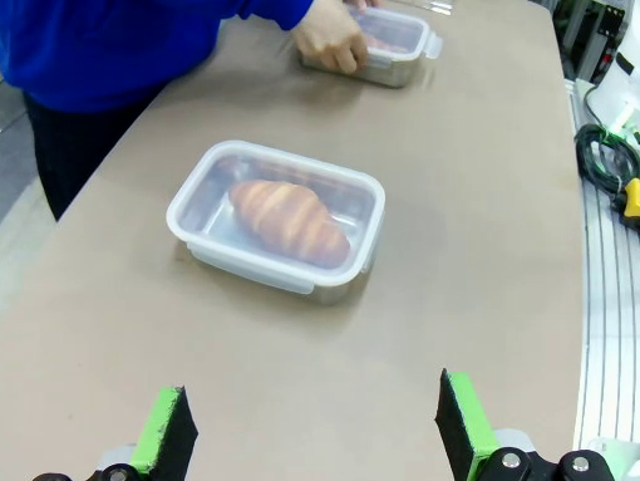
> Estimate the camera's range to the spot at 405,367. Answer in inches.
15.7 in.
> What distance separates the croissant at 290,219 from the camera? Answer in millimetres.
436 mm.
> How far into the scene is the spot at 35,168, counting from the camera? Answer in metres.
1.728 m.
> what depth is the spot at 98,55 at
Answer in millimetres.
513 mm.
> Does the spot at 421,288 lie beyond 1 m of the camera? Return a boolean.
False
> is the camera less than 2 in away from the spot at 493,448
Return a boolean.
False
